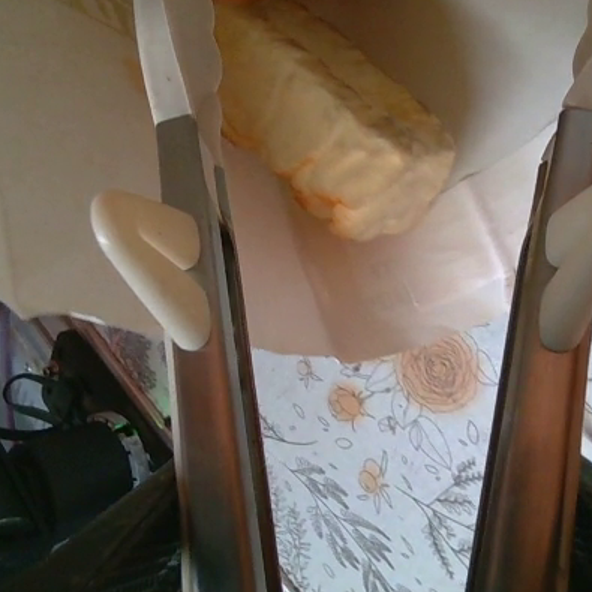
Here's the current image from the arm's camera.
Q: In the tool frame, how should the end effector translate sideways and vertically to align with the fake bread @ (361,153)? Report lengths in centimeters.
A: Left by 0.2 cm, up by 2.7 cm
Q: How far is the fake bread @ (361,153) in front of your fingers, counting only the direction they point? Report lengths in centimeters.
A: 10.3 cm
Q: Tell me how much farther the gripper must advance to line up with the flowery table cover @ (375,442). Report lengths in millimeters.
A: 139 mm
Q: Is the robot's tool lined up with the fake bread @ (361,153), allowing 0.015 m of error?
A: No
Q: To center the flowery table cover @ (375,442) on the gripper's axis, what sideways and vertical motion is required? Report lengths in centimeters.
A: Right by 0.4 cm, down by 11.9 cm
